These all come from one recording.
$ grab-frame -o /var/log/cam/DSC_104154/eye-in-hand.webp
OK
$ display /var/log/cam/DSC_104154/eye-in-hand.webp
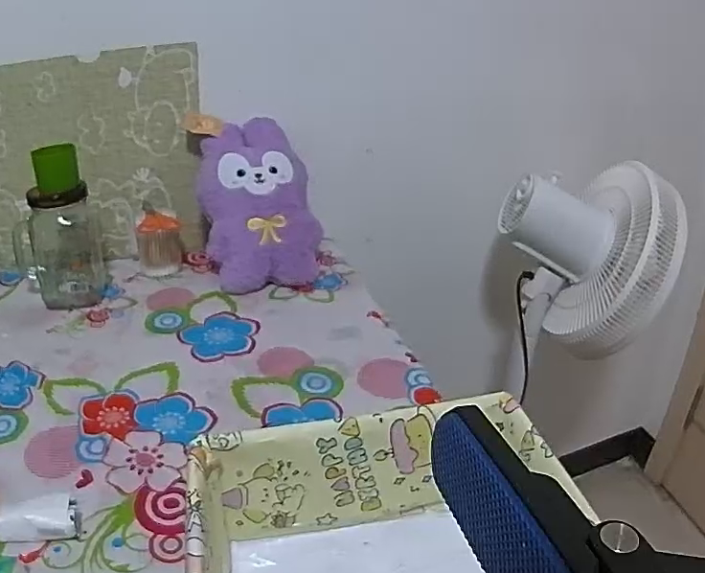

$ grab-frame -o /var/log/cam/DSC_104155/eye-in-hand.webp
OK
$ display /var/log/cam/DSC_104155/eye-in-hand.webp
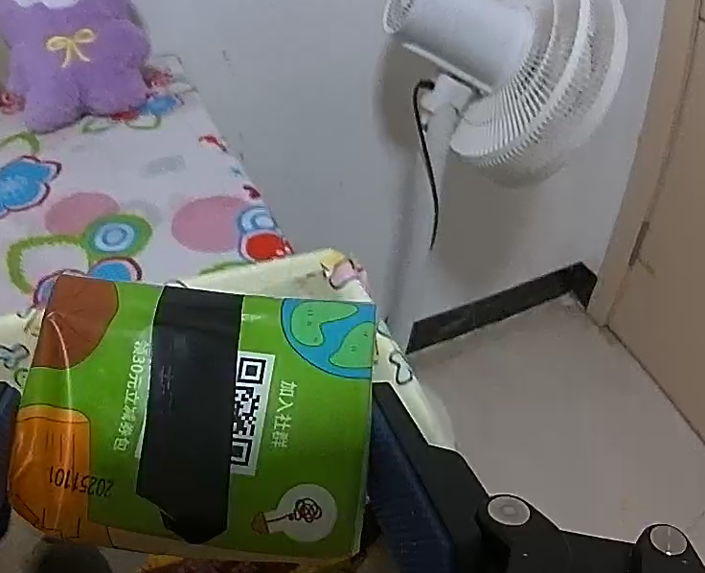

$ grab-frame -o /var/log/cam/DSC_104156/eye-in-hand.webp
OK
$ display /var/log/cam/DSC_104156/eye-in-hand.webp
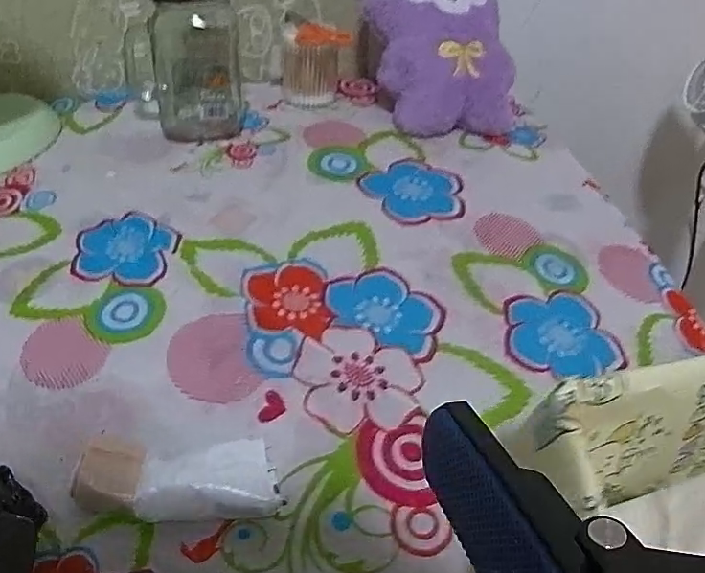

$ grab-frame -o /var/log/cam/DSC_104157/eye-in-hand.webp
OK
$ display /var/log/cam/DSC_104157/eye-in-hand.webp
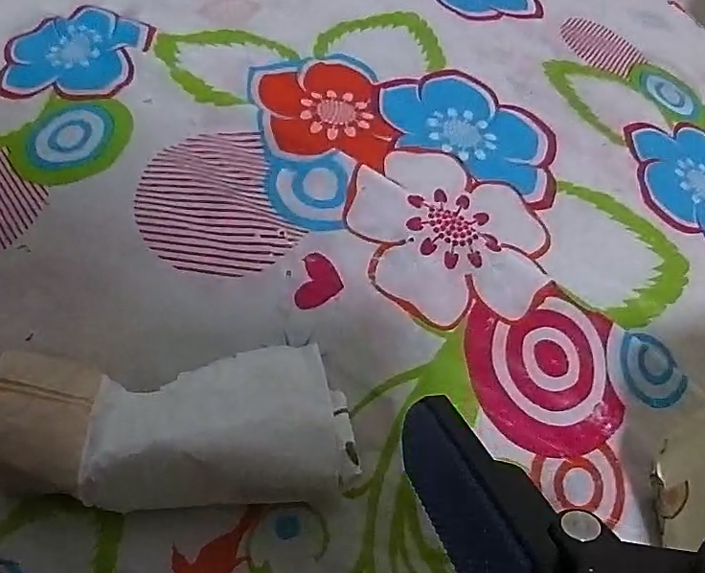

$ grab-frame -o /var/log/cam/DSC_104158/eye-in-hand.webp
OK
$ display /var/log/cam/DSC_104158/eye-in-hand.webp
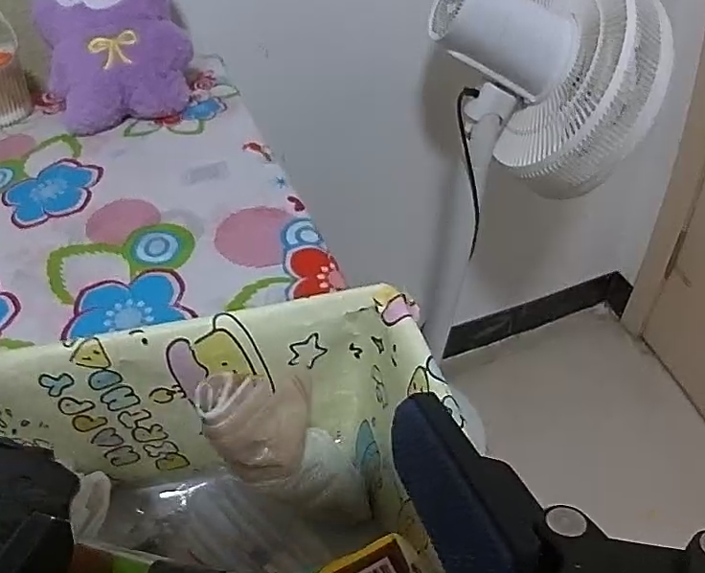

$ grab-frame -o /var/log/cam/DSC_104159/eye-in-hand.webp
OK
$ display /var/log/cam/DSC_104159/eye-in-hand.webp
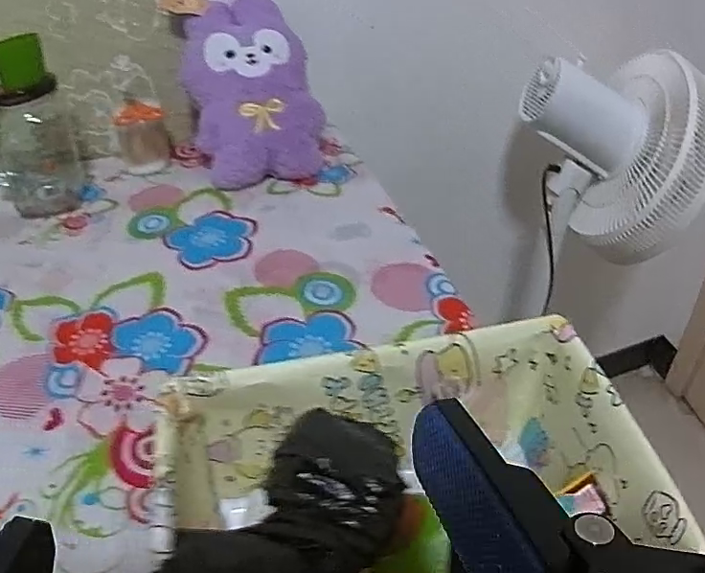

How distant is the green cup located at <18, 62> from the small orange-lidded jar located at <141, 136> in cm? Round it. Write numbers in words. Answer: Sixteen centimetres.
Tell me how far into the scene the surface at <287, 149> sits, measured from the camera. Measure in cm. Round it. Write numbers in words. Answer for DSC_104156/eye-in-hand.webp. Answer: Forty-nine centimetres.
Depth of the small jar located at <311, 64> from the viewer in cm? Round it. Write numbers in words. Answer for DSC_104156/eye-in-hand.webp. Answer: Fifty-three centimetres.
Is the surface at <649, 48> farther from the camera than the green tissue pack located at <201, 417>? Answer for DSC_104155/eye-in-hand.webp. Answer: Yes.
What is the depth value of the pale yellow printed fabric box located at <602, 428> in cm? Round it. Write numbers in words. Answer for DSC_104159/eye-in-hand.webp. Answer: Twenty-four centimetres.
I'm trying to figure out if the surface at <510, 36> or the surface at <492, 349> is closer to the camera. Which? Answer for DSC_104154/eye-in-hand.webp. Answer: The surface at <510, 36>.
